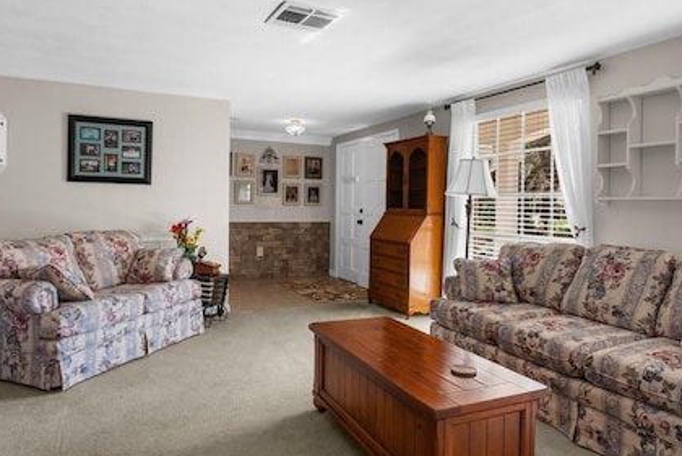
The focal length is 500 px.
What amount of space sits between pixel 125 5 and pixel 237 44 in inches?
32.8

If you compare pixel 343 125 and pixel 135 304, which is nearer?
pixel 135 304

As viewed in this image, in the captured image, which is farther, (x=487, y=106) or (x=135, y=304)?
(x=487, y=106)

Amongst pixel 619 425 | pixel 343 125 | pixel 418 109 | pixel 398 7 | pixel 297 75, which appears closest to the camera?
pixel 619 425

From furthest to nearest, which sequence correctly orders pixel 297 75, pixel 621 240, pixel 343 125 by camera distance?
pixel 343 125
pixel 297 75
pixel 621 240

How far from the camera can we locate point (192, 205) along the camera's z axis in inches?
207

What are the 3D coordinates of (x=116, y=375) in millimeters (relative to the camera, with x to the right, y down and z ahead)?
(-1558, 1020, 3513)

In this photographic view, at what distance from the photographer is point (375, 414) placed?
231 cm

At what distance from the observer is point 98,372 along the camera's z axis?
349cm

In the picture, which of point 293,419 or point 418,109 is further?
point 418,109

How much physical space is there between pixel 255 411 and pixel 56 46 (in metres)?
2.96

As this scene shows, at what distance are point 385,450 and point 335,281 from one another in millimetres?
5444

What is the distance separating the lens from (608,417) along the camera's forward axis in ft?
7.95

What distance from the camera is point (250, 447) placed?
2.51m

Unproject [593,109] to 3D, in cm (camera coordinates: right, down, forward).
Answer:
(194, -91, 378)

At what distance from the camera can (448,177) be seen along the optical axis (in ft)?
17.6

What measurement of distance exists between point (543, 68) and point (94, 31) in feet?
11.1

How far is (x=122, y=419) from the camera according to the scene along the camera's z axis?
111 inches

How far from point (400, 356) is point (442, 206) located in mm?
3200

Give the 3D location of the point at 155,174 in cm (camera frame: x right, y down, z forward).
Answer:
(-188, -55, 505)

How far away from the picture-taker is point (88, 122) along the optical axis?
186 inches

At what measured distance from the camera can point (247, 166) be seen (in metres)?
7.80

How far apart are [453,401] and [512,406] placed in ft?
0.85
